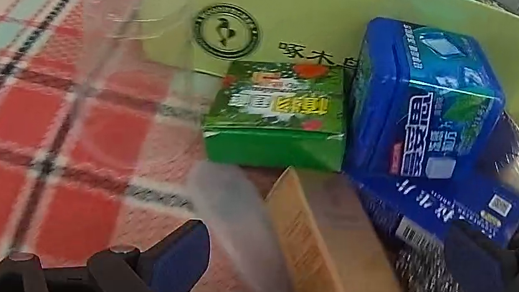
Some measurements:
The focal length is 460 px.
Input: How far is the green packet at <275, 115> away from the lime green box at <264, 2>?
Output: approx 5.4 cm
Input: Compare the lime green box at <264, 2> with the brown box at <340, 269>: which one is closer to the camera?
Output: The brown box sits closer.
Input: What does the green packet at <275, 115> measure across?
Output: About 6.0 cm, judging by the image.
